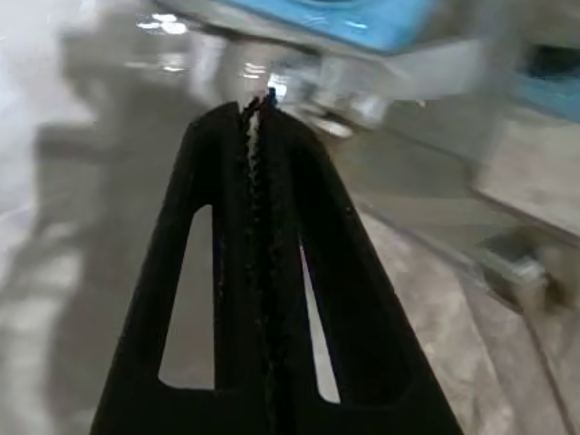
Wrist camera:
The camera sees point (x=26, y=232) at a depth of 50.7 centimetres.
The camera's distance to point (x=37, y=299) comes out to 52.1 centimetres.
Point (x=147, y=51) is at a depth of 49.9 centimetres.
